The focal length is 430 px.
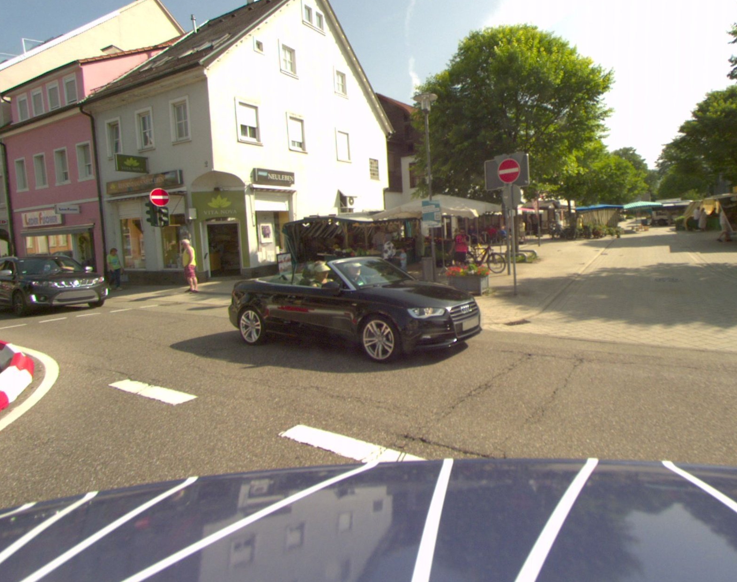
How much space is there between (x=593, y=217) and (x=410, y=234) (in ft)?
86.4

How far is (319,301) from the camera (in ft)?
19.8

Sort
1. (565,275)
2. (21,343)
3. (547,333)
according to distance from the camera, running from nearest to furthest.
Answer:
(547,333) → (21,343) → (565,275)

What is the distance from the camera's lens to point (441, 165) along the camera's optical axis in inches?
634

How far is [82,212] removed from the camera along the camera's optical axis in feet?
71.1

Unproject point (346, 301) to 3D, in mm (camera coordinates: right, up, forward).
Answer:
(-219, -131, 5925)

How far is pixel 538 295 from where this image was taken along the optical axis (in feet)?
36.0

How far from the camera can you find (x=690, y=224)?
1080 inches

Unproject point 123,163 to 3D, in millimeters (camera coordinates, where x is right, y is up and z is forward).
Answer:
(-8722, 4800, 17374)

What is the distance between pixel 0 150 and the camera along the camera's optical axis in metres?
26.0

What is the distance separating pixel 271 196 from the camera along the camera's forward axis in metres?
18.2

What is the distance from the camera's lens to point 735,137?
2222 centimetres

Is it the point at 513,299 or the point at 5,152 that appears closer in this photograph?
the point at 513,299

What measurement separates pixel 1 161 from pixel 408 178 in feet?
71.3

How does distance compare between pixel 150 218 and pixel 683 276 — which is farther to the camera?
pixel 150 218

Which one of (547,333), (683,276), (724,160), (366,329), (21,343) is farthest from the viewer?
(724,160)

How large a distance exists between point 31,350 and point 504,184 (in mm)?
10024

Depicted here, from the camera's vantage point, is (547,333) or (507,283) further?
(507,283)

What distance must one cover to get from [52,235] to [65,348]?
17.3 metres

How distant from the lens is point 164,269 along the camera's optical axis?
60.4 ft

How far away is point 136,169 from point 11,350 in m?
10.4

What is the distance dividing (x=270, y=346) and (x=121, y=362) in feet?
8.35

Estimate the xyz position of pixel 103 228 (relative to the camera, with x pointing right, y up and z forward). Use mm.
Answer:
(-10951, 2820, 20709)
